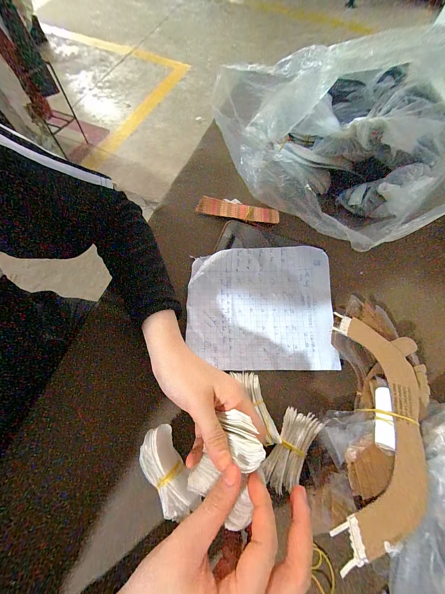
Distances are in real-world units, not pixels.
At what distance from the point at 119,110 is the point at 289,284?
1750mm

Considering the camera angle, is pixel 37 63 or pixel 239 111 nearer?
pixel 239 111

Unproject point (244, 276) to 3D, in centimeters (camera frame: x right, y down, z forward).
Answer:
(3.2, -3.0, 34.6)

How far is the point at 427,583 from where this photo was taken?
0.191 metres

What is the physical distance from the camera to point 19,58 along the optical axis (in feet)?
3.422

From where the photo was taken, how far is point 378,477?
0.210 meters

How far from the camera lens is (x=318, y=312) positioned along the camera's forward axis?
1.077 feet

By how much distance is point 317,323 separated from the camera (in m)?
0.325

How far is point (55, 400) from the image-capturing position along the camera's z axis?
13.05 inches

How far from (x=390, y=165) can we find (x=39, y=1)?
2453 mm

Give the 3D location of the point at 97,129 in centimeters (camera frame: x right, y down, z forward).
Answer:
(-72.4, -96.6, 136.9)

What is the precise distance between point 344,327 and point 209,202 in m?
0.275

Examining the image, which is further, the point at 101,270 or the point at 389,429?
the point at 101,270

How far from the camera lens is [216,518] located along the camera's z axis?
0.525ft

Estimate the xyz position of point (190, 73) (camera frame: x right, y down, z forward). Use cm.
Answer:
(-19.4, -135.3, 143.5)

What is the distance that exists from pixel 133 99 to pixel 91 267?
1127 millimetres

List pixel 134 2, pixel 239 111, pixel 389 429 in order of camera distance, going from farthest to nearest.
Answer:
1. pixel 134 2
2. pixel 239 111
3. pixel 389 429

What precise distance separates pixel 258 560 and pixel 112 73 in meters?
2.115

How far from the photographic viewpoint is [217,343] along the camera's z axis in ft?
1.010

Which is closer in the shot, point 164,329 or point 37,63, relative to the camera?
point 164,329

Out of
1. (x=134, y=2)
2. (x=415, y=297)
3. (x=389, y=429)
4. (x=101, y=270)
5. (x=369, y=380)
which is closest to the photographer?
(x=389, y=429)

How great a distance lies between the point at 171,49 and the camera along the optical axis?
131.1cm

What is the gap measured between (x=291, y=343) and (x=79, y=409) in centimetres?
31.5
